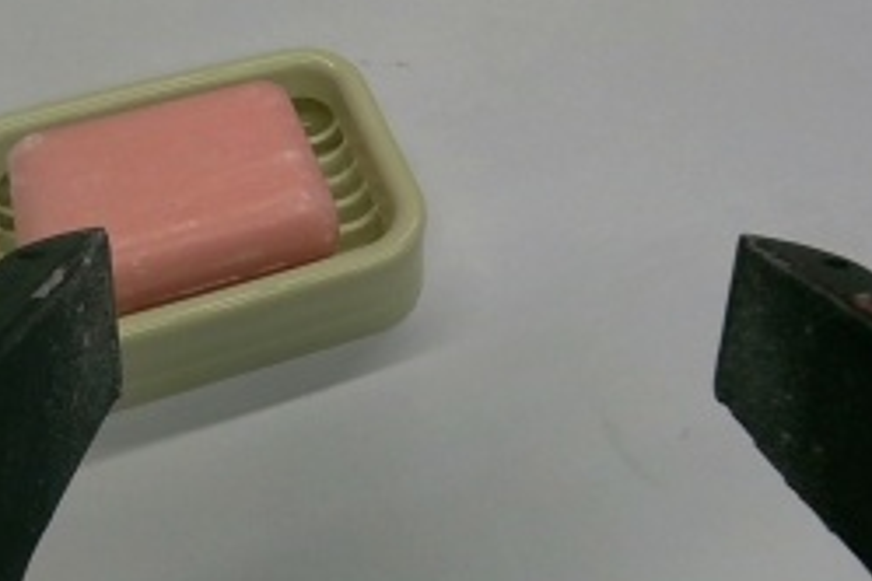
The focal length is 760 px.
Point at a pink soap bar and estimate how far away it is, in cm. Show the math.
Position in the image: (187, 173)
Edges: (18, 238), (317, 164)
Size in pixels = √((317 − 18)² + (238 − 164)²) = 308 px
Real size ≈ 7.4 cm
Distance = focal length × real size ÷ size in pixels = 760 × 7.4 ÷ 308 = 18.3 cm
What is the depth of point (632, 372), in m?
0.209
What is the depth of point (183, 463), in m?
0.194
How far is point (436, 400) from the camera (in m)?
0.204
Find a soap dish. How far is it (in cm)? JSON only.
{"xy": [288, 313], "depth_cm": 19.3}
